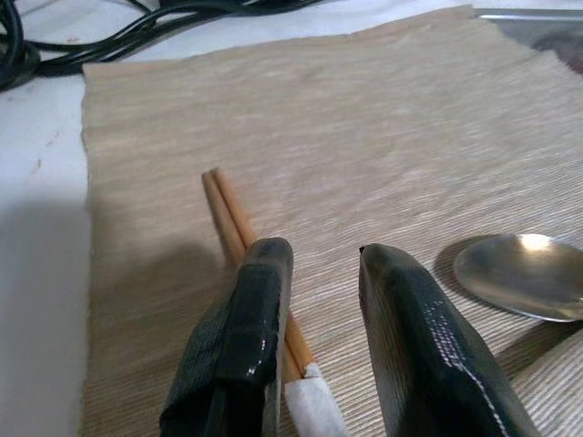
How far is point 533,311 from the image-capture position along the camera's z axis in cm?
14.8

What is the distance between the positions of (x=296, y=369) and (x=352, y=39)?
278mm

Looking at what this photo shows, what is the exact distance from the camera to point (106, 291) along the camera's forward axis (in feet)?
0.504

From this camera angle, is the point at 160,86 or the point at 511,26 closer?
the point at 160,86

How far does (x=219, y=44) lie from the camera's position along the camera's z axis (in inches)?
11.66

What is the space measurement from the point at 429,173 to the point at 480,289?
7.5 cm

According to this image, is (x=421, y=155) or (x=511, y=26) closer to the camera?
(x=421, y=155)

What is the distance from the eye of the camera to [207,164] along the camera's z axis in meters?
0.205

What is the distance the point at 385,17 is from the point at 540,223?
0.249m

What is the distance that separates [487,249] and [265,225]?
0.343 feet

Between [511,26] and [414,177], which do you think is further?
[511,26]

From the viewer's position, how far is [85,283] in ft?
0.515

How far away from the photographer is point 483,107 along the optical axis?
0.246 m

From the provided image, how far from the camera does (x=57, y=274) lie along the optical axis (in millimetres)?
159

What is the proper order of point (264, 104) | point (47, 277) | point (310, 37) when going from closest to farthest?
point (47, 277) → point (264, 104) → point (310, 37)

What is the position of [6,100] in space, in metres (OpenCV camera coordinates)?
(-0.188, -0.080, 0.238)

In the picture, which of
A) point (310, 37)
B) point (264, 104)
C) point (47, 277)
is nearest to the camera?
point (47, 277)

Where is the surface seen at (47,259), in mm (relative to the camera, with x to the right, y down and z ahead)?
(-111, 16, 164)

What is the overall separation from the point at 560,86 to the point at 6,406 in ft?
1.174

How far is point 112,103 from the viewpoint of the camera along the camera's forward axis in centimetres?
23.8

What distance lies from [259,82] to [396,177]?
12.4 cm

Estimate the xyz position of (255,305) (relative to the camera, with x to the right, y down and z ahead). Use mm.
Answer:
(-7, 15, 67)

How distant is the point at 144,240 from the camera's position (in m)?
0.171
